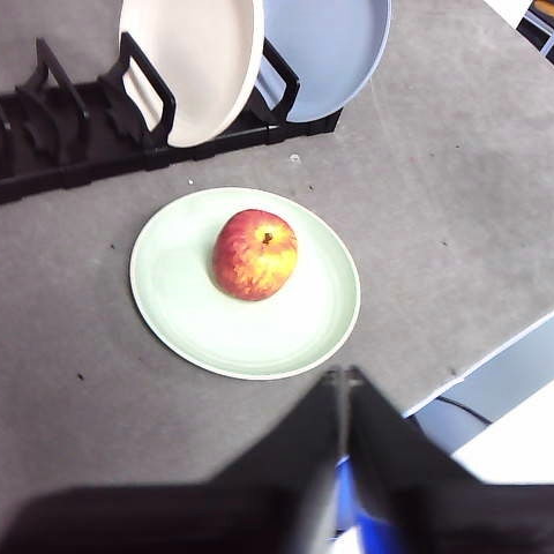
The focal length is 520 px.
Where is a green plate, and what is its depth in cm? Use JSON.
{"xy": [184, 296], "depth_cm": 45.3}
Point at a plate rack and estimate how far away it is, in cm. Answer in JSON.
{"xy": [70, 144], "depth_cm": 48.5}
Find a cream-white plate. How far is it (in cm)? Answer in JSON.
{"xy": [195, 59], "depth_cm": 51.4}
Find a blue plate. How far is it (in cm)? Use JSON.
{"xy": [329, 47], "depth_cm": 58.5}
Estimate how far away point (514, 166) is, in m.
0.731
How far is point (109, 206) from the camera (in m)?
0.484
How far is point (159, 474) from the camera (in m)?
0.373
